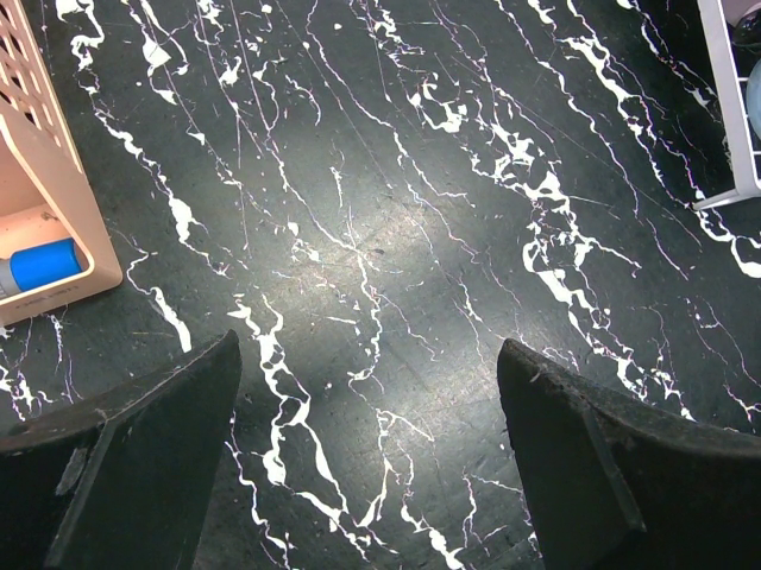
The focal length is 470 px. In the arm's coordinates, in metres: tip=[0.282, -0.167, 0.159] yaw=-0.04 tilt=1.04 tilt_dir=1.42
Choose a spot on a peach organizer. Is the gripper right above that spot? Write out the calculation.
Peach organizer: at (38, 177)
Where the gripper would land: (326, 353)
Offset right in the picture ≈ -0.137 m
Offset up in the picture ≈ 0.076 m
Picture right, in the arm's axes = (cos(yaw), sin(yaw)) = (cos(-0.04), sin(-0.04)) = (0.999, -0.040)
Picture up, in the arm's axes = (-sin(yaw), cos(yaw)) = (0.040, 0.999)
Move = offset right × picture right + offset up × picture up = -0.137 × (0.999, -0.040) + 0.076 × (0.040, 0.999) = (-0.134, 0.081) m
Goal = tip + move = (0.282, -0.167) + (-0.134, 0.081) = (0.148, -0.086) m
Length of the move = √((-0.134)² + 0.081²) = 0.157 m
Lined up (within 0.02 m)? 0.157 ≥ 0.02, so no
